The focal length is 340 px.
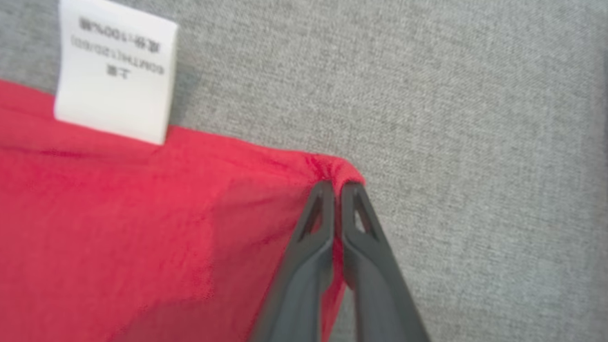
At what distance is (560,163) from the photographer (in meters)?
0.12

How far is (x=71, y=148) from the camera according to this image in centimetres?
9.0

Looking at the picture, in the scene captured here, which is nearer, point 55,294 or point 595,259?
point 55,294

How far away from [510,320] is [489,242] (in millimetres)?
27

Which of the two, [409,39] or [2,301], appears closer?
[2,301]

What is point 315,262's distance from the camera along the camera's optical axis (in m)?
0.07

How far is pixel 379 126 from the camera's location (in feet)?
0.35

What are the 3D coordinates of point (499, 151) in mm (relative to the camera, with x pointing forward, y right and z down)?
(113, 67, -7)

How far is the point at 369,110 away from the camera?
10.6 centimetres

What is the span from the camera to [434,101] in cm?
11.1

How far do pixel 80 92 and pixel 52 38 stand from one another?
0.02 metres

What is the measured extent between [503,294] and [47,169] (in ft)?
0.46

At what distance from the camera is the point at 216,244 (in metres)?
0.10

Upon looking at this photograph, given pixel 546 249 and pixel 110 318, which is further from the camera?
pixel 546 249

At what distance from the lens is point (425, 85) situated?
0.11m

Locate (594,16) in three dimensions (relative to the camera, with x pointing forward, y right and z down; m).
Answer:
(0.128, 0.119, -0.064)

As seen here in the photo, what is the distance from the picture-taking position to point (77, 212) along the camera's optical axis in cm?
8.9

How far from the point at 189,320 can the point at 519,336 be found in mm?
105

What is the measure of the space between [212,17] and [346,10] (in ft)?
0.14

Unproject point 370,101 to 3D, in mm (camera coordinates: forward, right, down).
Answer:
(107, 21, -22)

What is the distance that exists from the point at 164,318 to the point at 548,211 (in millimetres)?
127
